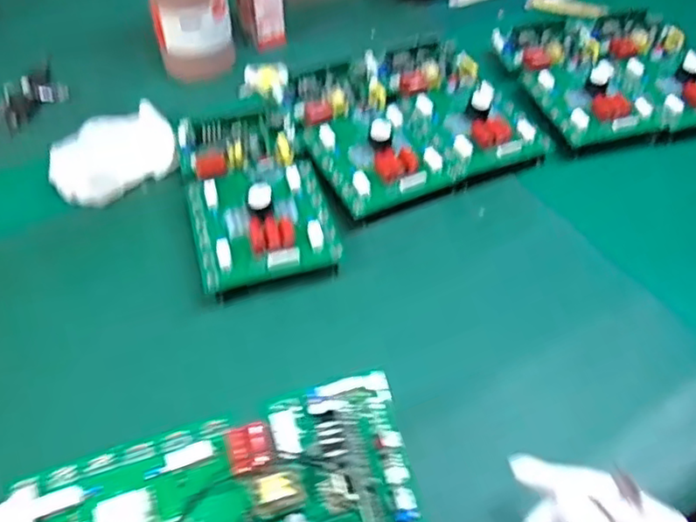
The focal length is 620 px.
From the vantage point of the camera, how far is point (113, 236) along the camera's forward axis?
1.959 ft

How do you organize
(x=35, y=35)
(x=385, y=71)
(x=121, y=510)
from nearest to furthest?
(x=121, y=510) → (x=385, y=71) → (x=35, y=35)

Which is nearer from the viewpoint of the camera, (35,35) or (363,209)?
(363,209)

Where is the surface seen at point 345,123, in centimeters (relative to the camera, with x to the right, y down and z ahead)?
(-0.2, -14.8, 66.1)

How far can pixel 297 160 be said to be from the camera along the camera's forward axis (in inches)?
24.97

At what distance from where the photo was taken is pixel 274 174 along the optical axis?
1.989ft

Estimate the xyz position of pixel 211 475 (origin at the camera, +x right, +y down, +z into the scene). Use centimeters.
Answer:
(-8.0, 12.6, 37.1)

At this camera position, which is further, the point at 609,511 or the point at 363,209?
the point at 363,209

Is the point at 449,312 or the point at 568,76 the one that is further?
the point at 568,76

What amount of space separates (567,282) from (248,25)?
1.700 ft

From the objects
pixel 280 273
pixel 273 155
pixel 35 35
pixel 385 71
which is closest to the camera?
pixel 280 273

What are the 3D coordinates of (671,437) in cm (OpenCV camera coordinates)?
(26.0, 14.2, 49.2)

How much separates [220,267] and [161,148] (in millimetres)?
196

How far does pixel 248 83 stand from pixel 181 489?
511mm

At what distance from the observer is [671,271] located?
2.730 ft

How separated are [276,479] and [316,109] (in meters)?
0.420

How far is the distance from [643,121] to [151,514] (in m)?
0.616

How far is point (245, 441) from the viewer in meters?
0.360

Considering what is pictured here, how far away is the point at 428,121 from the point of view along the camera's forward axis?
66.8 cm

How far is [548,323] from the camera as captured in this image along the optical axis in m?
0.555

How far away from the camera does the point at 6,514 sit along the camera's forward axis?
1.175ft

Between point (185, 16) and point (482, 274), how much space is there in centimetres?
44.1

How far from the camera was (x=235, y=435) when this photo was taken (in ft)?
1.193
